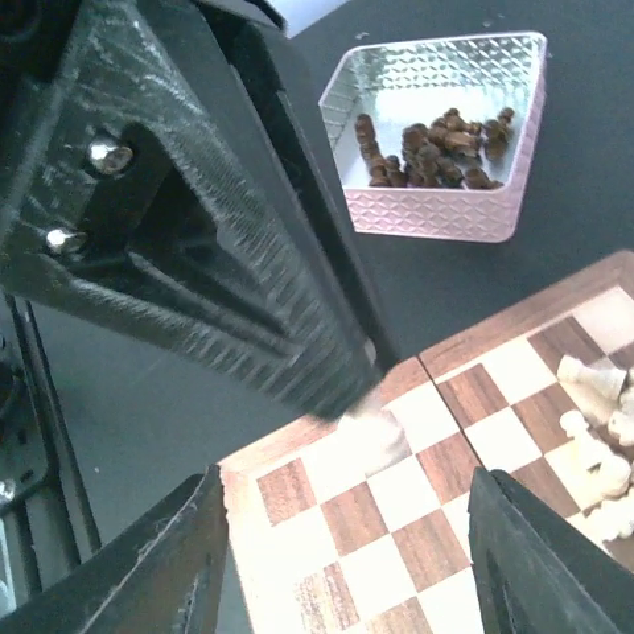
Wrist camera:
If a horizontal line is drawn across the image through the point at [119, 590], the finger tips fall above it.
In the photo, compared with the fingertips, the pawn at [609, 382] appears higher.
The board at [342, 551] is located 193 mm from the end effector's fingertips.
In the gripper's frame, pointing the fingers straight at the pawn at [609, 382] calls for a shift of 134 mm right and 70 mm down.
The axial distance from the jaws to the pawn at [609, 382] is 150 mm.
